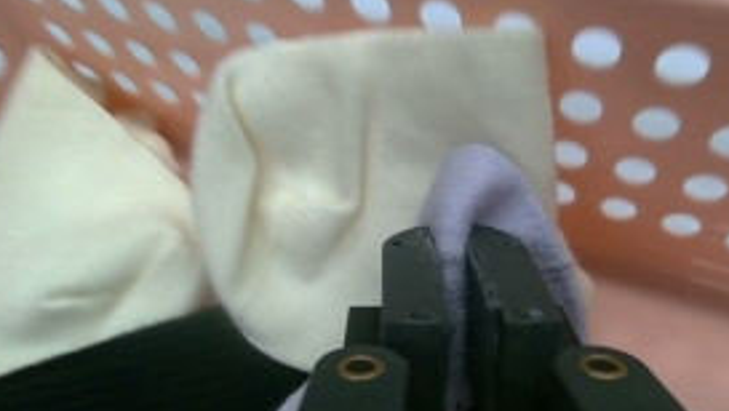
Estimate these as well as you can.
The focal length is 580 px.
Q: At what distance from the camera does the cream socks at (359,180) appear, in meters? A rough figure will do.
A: 0.13m
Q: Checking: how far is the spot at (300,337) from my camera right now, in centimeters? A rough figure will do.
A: 14cm
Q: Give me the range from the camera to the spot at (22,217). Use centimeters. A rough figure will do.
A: 17cm
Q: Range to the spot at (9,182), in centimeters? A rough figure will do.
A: 17cm
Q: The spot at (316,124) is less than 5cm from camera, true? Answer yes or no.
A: No
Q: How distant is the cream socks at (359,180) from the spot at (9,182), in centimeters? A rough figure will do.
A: 11cm
